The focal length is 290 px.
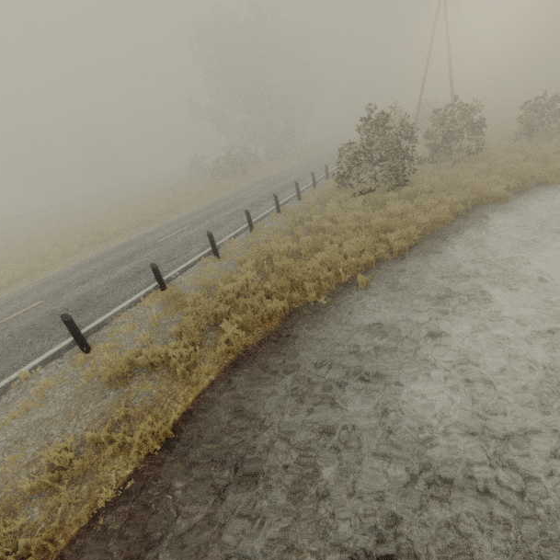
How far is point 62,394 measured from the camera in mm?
5832

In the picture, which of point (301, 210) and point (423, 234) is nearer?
point (423, 234)

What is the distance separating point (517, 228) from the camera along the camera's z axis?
874 cm

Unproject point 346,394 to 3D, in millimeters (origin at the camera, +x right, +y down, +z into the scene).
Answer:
(1076, 1864, 4785)

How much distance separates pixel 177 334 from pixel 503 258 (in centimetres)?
824

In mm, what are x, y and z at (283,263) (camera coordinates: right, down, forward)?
(105, -468, 8232)

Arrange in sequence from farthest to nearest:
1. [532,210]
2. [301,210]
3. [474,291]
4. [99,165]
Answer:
1. [99,165]
2. [301,210]
3. [532,210]
4. [474,291]

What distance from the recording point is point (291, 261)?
26.9 ft

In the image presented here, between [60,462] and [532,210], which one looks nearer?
[60,462]

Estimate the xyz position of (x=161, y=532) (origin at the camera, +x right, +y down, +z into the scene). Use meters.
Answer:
(-1.42, 3.03, 3.55)

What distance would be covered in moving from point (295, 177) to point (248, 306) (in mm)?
18036

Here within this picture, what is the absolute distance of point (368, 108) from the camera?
12930 millimetres

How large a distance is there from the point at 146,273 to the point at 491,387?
10.1 meters

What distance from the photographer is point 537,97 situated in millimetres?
16561

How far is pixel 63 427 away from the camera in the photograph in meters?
5.05

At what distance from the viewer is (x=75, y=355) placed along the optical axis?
22.9ft

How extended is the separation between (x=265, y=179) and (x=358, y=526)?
24.9 m

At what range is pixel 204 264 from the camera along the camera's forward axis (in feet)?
34.8

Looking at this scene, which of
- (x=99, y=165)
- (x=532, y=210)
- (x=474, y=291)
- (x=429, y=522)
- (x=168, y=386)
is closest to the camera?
(x=429, y=522)

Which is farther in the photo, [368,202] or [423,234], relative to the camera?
[368,202]
